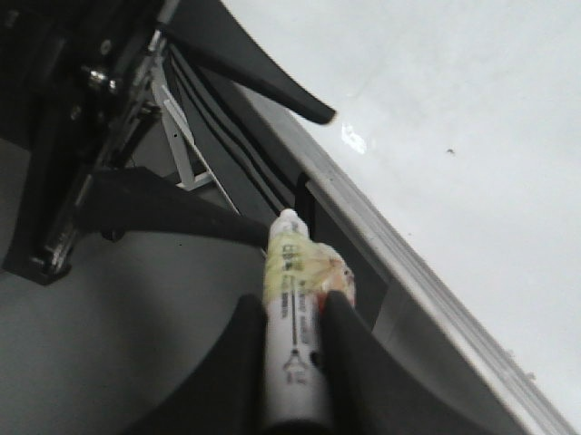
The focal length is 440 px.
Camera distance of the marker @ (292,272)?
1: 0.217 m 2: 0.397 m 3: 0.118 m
3: 0.118 m

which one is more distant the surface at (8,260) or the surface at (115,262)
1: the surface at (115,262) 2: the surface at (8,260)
1: the surface at (115,262)

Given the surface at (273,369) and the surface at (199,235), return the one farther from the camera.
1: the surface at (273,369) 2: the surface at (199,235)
2: the surface at (199,235)

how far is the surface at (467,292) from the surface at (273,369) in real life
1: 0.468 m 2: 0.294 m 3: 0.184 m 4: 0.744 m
3: 0.184 m

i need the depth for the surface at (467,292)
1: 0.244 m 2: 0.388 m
1: 0.244 m

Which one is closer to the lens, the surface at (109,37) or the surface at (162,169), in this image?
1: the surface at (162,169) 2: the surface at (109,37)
2: the surface at (109,37)

